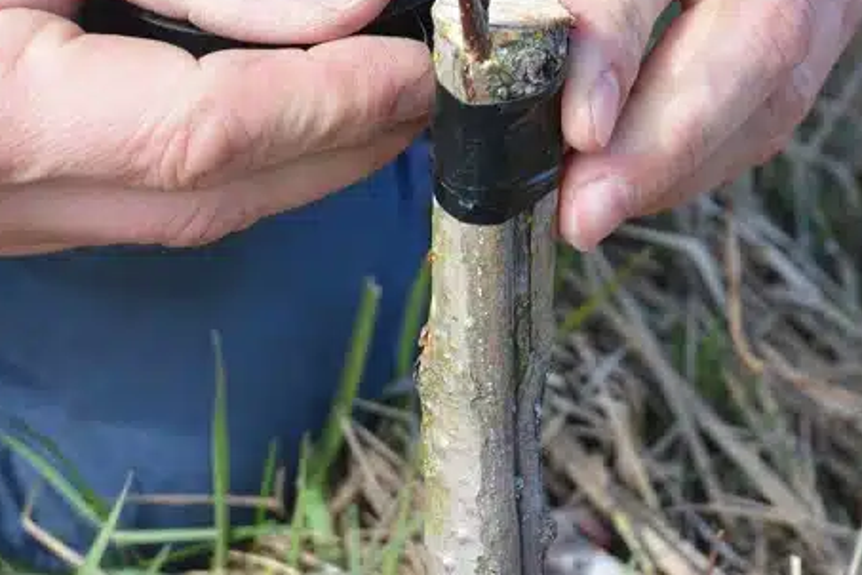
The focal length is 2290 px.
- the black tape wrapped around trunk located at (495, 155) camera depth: 35.5 cm
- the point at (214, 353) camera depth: 52.4 cm
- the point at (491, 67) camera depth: 34.6 cm
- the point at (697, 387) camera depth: 52.8 cm
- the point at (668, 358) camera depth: 53.5 cm
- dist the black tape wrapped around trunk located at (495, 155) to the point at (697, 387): 18.8 cm
